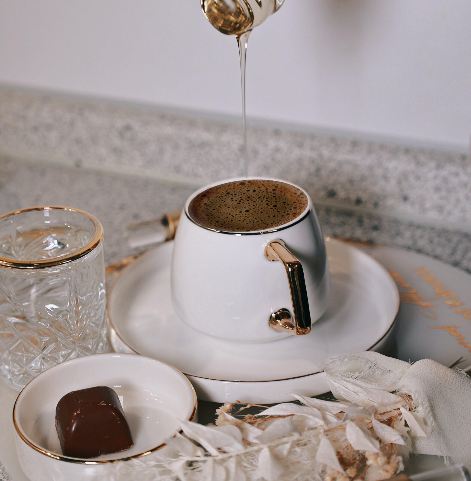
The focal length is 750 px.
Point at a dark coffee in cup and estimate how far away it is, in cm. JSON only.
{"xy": [247, 206], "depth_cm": 33.5}
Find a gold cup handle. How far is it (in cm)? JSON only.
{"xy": [295, 292], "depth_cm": 29.7}
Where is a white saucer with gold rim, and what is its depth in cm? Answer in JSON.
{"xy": [254, 361], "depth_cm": 32.4}
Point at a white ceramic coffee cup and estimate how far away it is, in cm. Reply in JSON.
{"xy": [250, 278], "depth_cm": 30.9}
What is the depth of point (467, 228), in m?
0.45
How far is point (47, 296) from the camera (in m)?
0.32
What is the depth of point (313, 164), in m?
0.47
